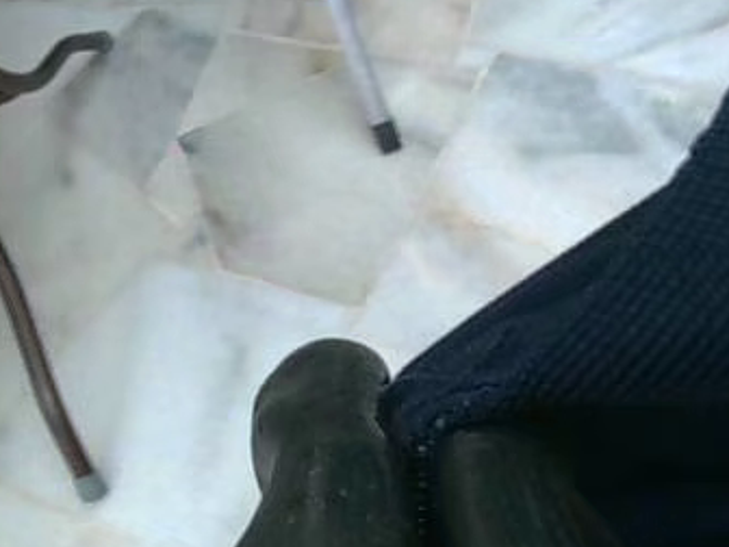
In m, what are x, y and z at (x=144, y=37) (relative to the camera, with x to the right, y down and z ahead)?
(-0.264, -0.279, 1.058)

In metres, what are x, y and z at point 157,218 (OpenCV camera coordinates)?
(-0.219, -0.057, 0.921)

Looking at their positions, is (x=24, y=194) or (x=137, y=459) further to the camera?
(x=24, y=194)

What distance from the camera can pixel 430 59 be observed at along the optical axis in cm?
92.9

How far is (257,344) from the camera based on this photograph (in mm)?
822

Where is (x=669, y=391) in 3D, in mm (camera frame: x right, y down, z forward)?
(25, 10, 73)

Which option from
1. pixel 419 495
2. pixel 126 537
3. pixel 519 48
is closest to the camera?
pixel 419 495

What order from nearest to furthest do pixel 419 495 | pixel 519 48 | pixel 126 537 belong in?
pixel 419 495, pixel 126 537, pixel 519 48

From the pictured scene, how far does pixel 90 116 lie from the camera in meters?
1.020

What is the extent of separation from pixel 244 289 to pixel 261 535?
31.26 inches

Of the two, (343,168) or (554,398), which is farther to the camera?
(343,168)

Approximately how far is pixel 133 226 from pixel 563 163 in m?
0.443

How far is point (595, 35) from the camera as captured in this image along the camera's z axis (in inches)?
35.18

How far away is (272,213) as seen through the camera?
88.6cm

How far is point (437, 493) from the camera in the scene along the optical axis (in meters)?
0.068

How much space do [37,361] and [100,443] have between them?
0.104 meters

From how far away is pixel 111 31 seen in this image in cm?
108.2

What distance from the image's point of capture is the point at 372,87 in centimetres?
85.4

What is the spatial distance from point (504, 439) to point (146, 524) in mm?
759

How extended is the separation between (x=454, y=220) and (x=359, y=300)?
11.8 centimetres

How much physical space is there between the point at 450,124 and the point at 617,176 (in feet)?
0.565

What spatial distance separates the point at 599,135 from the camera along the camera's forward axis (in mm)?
838

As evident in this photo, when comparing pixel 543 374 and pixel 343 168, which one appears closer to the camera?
pixel 543 374
